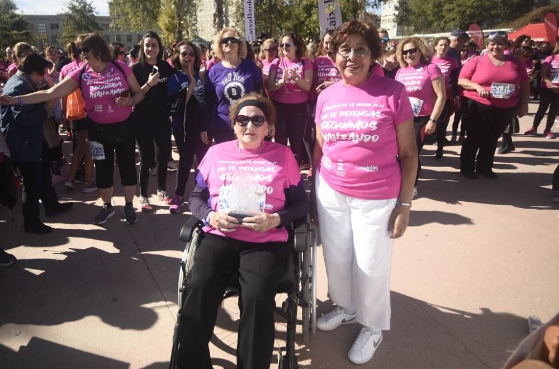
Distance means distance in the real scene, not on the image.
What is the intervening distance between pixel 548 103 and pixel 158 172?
7.89m

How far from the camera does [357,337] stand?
2.29 metres

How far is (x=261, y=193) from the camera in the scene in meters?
2.10

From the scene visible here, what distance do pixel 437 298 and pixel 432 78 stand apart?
2539mm

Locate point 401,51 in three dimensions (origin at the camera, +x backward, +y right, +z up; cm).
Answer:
(-423, 144, 157)

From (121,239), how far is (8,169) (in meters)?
1.16

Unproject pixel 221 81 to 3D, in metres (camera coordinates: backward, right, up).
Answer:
(-3.78, -0.62, 1.08)

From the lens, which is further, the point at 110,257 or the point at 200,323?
the point at 110,257

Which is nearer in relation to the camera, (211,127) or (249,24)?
(211,127)

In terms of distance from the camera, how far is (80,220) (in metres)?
4.08

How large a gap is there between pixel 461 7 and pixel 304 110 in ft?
157

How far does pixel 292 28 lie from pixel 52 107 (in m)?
23.4

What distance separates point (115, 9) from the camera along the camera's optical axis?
1427 inches

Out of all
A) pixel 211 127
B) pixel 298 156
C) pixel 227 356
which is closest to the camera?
pixel 227 356

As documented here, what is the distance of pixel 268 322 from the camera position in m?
1.84

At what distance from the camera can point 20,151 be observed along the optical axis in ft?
11.2

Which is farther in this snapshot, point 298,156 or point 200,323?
point 298,156

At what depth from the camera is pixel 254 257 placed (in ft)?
6.73

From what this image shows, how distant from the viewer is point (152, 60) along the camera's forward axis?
397 centimetres

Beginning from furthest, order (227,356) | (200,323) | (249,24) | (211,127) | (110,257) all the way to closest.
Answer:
(249,24)
(211,127)
(110,257)
(227,356)
(200,323)

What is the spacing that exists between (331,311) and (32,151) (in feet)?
10.3

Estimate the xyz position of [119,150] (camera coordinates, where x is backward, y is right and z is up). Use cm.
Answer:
(-371, -165, 36)

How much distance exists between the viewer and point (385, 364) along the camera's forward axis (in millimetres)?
2186
